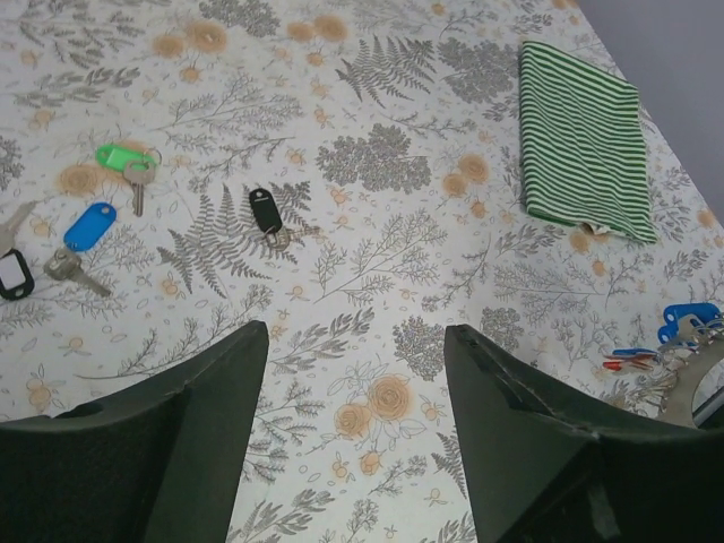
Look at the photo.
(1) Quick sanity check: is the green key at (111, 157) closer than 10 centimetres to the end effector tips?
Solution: No.
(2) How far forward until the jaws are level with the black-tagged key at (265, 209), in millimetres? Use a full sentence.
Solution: Counting only the direction the gripper points, the black-tagged key at (265, 209) is ahead of the jaw tips by 231 millimetres.
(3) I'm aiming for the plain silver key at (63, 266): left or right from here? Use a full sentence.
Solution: The plain silver key at (63, 266) is positioned to the gripper's left.
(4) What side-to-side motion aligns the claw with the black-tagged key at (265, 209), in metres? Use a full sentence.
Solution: The off-center distance of the black-tagged key at (265, 209) from the gripper centerline is 0.089 metres left.
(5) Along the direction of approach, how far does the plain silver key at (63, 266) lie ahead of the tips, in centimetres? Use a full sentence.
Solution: Along the tool axis, the plain silver key at (63, 266) sits beyond the tool tip by 14.5 centimetres.
